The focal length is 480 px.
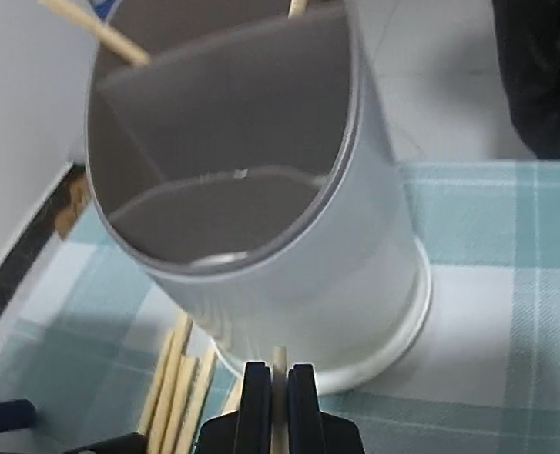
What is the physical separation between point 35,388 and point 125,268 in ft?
0.338

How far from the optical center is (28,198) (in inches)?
43.52

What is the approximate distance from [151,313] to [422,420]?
17.0cm

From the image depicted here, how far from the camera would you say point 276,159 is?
0.182 metres

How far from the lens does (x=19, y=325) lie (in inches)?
12.16

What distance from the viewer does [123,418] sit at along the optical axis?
23.0cm

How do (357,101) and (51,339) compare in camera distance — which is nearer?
(357,101)

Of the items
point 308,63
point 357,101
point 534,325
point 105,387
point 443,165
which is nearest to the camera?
point 357,101

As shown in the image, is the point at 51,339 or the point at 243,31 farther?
the point at 51,339

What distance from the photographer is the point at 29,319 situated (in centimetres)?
31.0

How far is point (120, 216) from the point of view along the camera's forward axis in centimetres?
16.0

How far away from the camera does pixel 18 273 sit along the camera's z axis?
3.494ft

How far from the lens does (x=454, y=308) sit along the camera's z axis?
0.708 ft

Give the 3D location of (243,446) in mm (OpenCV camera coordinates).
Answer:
(-7, 44, 87)

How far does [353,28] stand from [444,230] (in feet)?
0.487

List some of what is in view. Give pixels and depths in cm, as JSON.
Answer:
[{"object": "grey divided plastic utensil holder", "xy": [268, 213], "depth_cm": 14.7}]

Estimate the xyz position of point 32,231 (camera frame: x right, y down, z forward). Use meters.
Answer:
(-0.637, 0.005, 1.103)

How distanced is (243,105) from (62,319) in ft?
0.715
